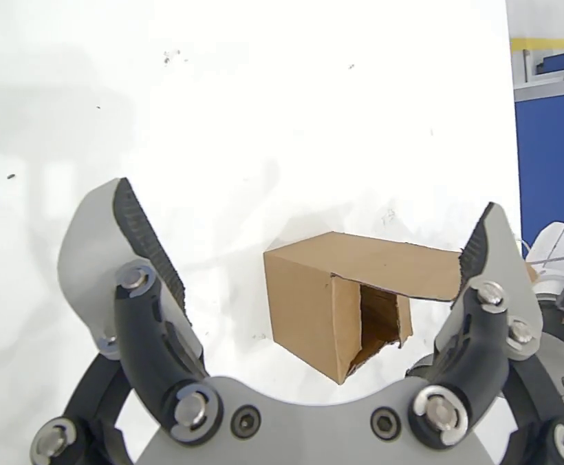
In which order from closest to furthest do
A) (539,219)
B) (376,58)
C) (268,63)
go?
1. (268,63)
2. (376,58)
3. (539,219)

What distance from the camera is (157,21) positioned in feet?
0.666

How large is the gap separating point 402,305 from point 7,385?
0.254 meters

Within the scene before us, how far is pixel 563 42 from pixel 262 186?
4.051 meters

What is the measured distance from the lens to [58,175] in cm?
18.9

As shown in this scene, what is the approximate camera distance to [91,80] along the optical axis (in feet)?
0.622

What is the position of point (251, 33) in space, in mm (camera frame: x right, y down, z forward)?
(-25, -154, 240)

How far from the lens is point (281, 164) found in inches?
10.77

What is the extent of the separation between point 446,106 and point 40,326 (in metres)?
0.473

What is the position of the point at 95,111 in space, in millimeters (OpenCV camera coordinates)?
(-110, -71, 194)

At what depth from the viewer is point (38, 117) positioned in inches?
7.05

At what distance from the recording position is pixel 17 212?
18.1cm

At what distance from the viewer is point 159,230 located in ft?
0.741

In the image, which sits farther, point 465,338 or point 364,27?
point 364,27

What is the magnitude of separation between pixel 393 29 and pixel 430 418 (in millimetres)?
391

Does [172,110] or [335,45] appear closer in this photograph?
[172,110]

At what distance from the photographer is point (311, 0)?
0.267m

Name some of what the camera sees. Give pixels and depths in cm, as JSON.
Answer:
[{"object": "carton", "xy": [327, 298], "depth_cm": 22.0}]
